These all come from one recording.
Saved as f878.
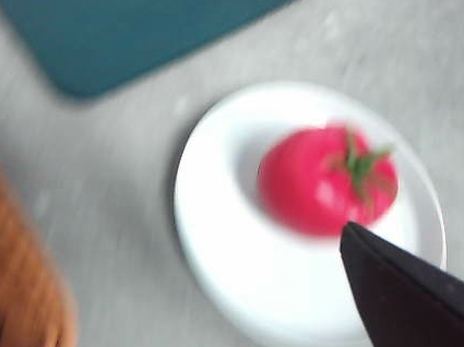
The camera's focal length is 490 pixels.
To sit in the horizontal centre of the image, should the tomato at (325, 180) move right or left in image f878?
left
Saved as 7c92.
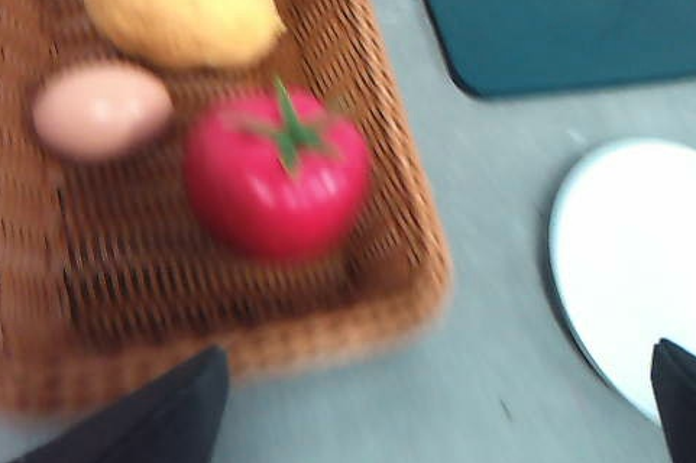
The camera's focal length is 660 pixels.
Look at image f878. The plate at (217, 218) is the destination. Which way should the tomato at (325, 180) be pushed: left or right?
left
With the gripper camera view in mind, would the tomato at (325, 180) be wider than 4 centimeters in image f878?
Yep.
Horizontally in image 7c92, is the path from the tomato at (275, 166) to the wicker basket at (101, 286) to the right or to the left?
left
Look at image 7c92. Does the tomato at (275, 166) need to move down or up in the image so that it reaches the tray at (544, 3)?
up
